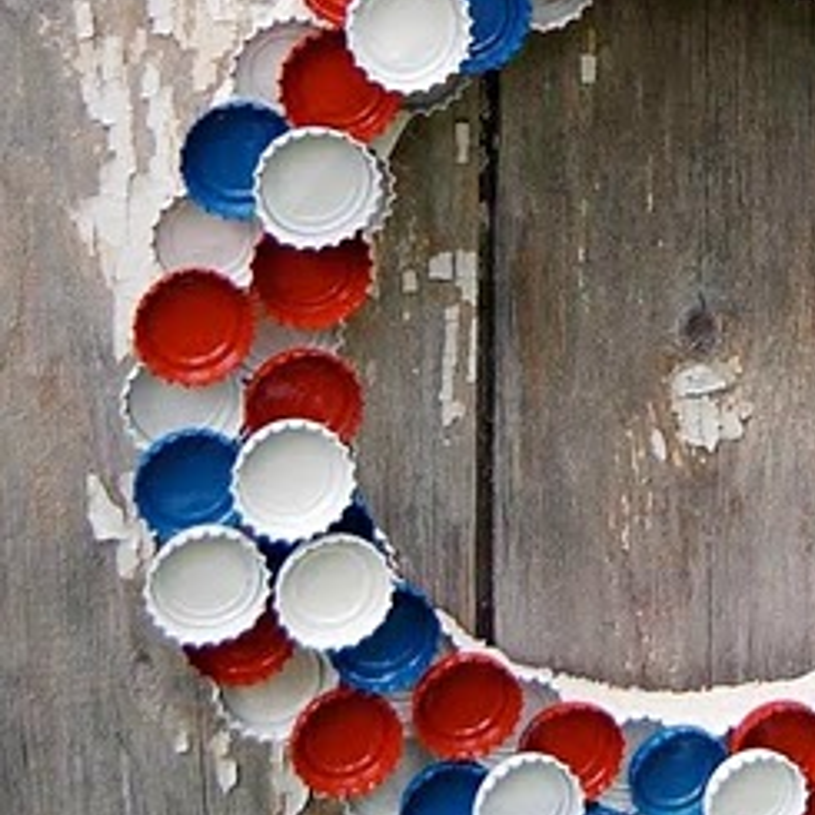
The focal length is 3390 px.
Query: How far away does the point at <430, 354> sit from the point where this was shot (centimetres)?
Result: Its depth is about 94.3cm.
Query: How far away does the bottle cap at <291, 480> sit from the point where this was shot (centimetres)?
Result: Its depth is about 88.4cm.
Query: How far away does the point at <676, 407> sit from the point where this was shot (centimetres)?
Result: Its depth is about 97.1cm.
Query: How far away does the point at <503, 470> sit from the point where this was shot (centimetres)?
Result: Its depth is about 95.6cm.
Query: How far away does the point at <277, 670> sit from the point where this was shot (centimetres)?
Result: Its depth is about 90.2cm.
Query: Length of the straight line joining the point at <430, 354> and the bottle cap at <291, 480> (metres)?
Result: They're about 0.072m apart.
